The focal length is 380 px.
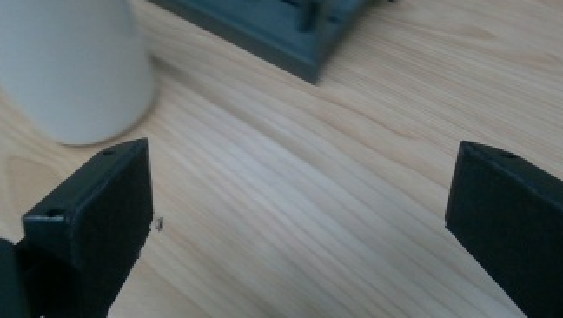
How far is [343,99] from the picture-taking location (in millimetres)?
195

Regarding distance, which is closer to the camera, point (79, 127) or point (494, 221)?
point (494, 221)

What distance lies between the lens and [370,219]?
0.515 ft

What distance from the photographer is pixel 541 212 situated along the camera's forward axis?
0.071 meters

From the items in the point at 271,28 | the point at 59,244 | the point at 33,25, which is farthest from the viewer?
the point at 271,28

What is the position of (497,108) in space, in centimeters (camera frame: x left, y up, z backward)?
(-10.6, 2.5, -18.9)

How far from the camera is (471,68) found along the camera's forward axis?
0.675 feet

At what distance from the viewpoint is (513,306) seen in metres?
0.138

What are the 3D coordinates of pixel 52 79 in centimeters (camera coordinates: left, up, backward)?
(9.0, 3.1, -14.2)

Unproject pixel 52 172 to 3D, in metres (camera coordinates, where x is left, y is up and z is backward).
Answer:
(0.108, -0.007, -0.173)

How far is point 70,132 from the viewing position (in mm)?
168

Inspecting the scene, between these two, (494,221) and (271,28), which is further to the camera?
(271,28)

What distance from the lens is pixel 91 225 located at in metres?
0.067

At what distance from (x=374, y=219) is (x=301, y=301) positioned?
44 millimetres

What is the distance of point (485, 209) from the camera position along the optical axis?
3.36 inches

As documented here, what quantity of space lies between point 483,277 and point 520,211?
0.265 ft

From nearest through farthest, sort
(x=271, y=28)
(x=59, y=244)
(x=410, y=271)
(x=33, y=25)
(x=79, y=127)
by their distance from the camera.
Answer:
(x=59, y=244) → (x=33, y=25) → (x=410, y=271) → (x=79, y=127) → (x=271, y=28)

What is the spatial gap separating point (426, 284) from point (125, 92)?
14.8cm

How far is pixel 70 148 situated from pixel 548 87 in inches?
9.53

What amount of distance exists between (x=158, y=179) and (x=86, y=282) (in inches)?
4.19

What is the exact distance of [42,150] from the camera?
0.591ft

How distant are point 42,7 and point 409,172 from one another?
6.13 inches
